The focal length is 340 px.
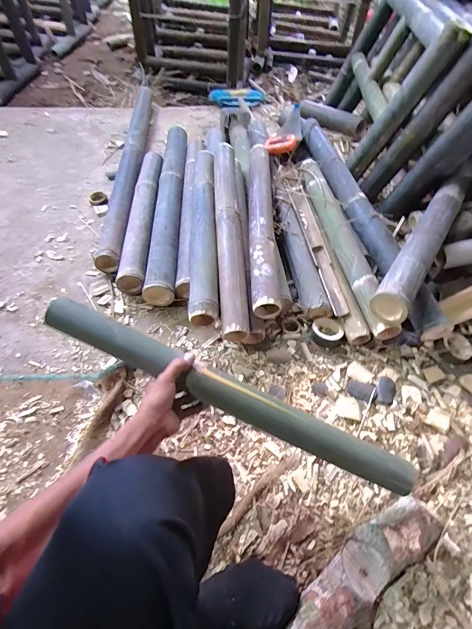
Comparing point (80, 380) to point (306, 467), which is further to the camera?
point (80, 380)

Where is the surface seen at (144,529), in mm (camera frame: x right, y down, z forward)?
(-61, 143, 226)

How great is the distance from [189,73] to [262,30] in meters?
0.57

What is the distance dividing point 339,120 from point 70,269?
4.110ft

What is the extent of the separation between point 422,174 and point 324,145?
0.33m

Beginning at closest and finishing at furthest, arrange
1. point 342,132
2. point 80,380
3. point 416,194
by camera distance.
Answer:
point 80,380 → point 416,194 → point 342,132

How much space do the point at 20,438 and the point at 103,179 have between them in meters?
0.91

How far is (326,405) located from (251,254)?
0.40 m

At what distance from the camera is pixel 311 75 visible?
7.318ft

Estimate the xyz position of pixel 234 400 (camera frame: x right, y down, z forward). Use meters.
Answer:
(-0.003, 0.147, 0.580)

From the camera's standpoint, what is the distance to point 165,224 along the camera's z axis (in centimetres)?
99.7

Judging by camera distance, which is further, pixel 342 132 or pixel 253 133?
pixel 342 132

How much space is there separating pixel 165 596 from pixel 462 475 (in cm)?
67.4

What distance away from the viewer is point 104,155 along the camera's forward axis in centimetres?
130.2

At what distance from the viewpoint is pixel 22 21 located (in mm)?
2034

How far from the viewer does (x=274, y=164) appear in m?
1.16

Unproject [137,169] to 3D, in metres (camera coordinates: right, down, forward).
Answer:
(-0.331, -0.488, 1.137)

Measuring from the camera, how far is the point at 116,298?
2.913ft

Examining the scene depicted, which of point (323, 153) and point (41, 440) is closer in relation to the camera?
point (41, 440)

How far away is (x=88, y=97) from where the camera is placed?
1.94 m

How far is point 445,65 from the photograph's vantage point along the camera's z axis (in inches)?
34.67

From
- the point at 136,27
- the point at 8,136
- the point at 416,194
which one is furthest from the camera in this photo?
the point at 136,27

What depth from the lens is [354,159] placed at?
44.56 inches
